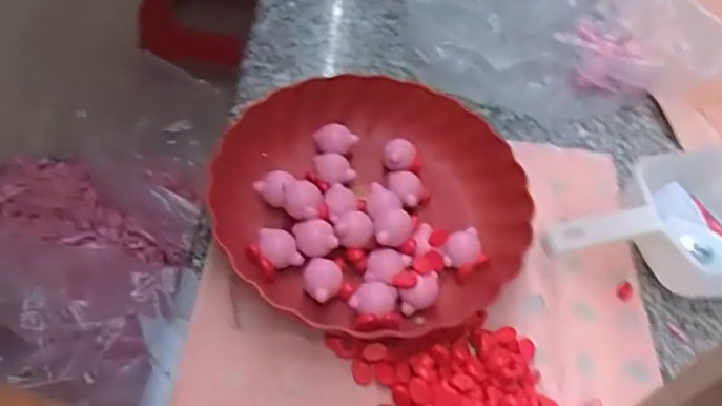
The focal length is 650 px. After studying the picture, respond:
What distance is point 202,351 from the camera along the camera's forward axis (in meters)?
0.450

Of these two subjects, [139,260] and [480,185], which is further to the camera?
[139,260]

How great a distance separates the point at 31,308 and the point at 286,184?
62.1 centimetres

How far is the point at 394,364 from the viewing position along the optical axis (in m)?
0.449

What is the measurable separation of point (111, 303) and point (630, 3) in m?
0.829

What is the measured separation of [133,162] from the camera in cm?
117.9

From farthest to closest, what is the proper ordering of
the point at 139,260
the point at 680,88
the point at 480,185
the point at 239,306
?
the point at 139,260, the point at 680,88, the point at 480,185, the point at 239,306

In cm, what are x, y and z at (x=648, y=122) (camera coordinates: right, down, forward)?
(28.7, -8.0, 64.2)

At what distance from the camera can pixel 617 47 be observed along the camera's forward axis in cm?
61.6

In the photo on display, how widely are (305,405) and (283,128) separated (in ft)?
0.741

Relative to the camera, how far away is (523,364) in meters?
0.442

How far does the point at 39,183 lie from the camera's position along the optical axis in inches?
48.50

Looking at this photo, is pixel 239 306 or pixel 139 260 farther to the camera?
pixel 139 260

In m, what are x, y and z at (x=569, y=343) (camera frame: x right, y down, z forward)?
(0.165, 0.111, 0.512)

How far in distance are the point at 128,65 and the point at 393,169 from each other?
1024 mm

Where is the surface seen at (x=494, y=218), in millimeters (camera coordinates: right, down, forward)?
(112, 13, 542)

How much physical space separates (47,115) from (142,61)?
0.217 meters

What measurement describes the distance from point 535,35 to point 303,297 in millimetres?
379

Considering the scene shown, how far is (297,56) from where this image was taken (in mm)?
656

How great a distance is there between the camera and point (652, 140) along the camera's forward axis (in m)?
0.624

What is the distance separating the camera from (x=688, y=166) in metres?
0.561

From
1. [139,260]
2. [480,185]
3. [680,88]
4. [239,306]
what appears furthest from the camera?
[139,260]

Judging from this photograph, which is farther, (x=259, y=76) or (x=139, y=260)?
(x=139, y=260)
